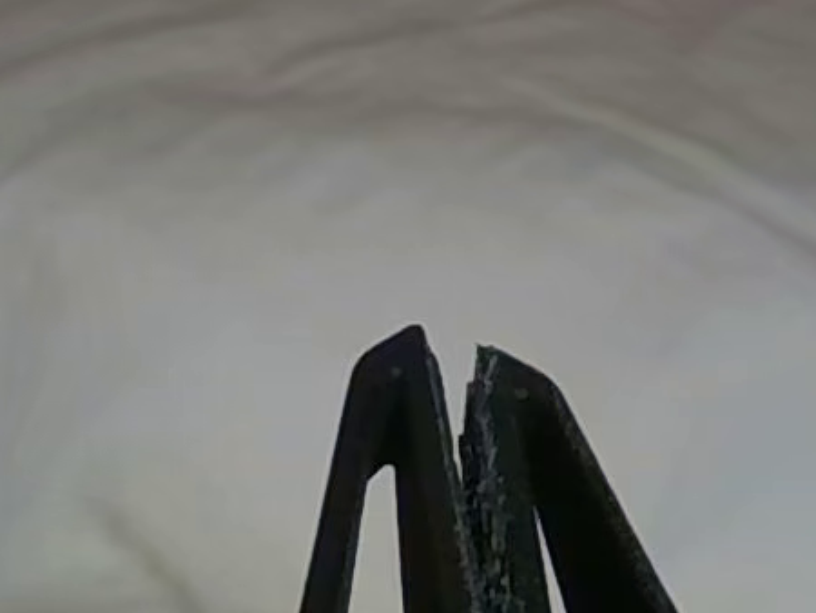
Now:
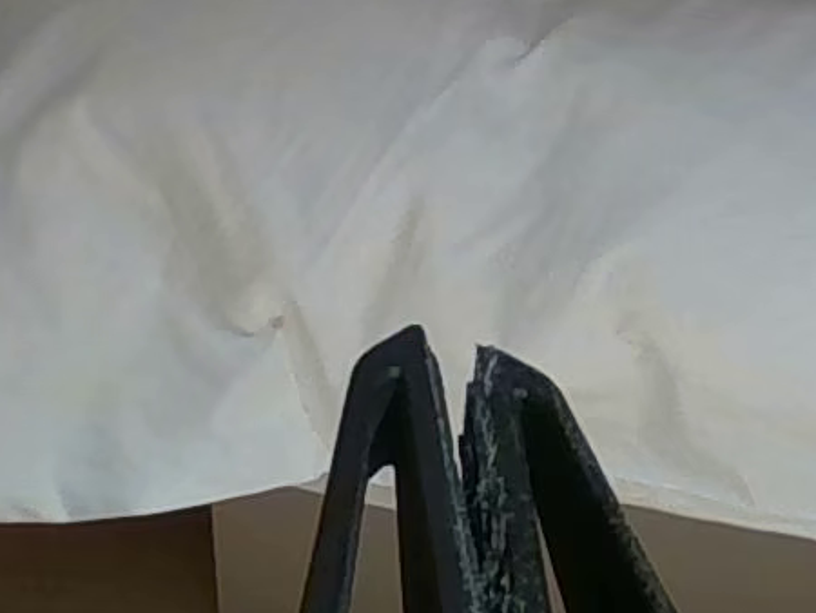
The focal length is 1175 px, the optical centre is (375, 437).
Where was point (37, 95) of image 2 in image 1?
out of view
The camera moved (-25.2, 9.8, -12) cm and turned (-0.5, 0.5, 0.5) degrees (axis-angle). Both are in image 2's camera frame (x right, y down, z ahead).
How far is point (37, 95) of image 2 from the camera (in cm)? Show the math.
Same point in image 1: out of view, so can't triangulate
Depth by eye ≈ 61.9 cm
